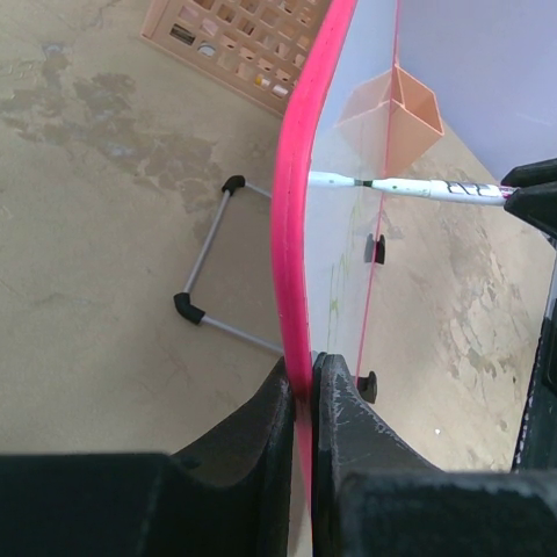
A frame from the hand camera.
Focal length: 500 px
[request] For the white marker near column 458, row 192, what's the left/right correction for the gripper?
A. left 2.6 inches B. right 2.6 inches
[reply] B. right 2.6 inches
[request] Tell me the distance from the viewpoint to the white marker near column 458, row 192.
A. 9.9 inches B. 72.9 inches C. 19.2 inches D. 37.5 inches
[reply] A. 9.9 inches
